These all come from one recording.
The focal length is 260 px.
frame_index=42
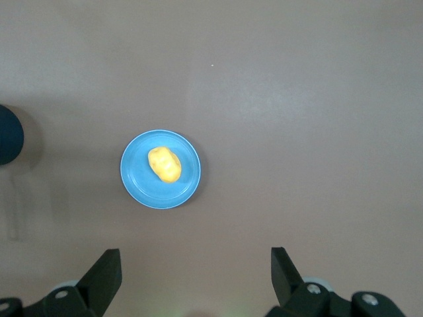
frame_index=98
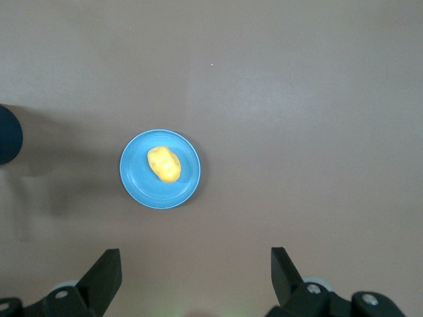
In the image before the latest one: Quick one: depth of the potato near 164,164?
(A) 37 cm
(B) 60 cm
B
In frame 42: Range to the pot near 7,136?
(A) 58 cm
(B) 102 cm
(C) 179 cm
A
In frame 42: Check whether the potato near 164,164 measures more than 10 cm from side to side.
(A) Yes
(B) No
B
